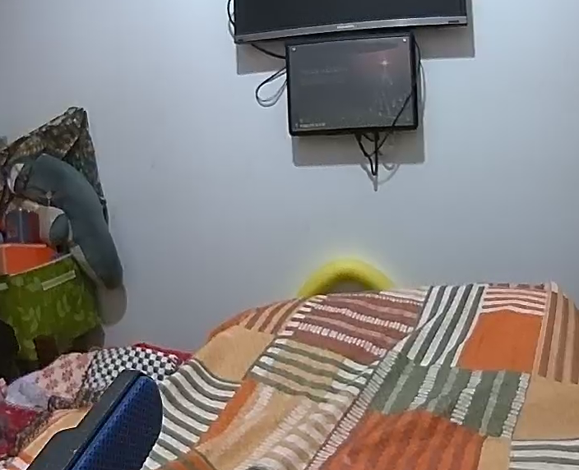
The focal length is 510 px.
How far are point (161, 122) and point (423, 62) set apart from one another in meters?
0.926

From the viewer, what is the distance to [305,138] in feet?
5.337

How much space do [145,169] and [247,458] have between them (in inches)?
55.69

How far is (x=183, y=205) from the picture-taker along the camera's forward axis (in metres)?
1.792

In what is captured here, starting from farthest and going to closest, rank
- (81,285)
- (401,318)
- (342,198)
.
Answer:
(81,285)
(342,198)
(401,318)

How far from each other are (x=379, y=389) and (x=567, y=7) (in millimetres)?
1342

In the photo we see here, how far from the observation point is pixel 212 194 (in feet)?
5.752

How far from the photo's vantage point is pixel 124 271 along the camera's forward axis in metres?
1.918

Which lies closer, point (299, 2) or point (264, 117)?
point (299, 2)

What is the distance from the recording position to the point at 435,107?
148.8 centimetres

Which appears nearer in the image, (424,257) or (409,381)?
(409,381)

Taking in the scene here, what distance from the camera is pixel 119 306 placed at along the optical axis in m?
1.956

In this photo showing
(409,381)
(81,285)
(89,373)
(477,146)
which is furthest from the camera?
(81,285)

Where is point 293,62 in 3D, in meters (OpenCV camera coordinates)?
(0.000, -0.530, 1.513)

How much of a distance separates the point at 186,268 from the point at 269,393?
1178mm

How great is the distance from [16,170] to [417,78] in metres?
1.463

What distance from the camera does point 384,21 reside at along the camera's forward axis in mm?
1424

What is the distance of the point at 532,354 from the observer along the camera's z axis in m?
0.704

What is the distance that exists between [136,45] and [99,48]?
0.590 ft

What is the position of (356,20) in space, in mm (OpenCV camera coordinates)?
(187, -656, 1446)

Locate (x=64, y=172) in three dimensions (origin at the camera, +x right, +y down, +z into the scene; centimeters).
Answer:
(-84.2, -22.8, 175.2)

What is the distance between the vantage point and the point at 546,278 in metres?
1.478

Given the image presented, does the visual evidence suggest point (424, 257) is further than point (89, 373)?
Yes
